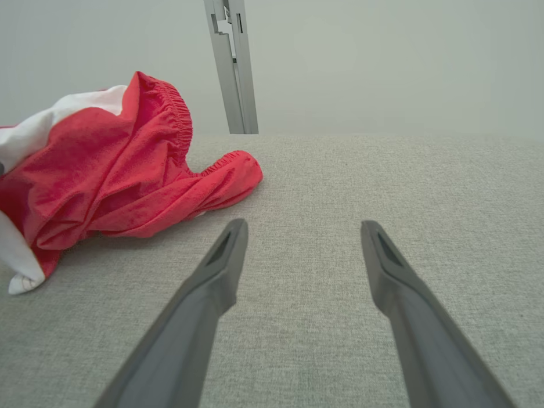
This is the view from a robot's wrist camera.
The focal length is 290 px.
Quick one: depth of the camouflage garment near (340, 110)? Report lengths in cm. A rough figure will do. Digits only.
no camouflage garment in this image

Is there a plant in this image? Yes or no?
no

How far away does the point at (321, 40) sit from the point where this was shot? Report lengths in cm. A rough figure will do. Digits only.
59

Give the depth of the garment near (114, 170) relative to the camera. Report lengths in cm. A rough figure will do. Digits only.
20

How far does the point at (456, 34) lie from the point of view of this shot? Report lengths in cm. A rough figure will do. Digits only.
55

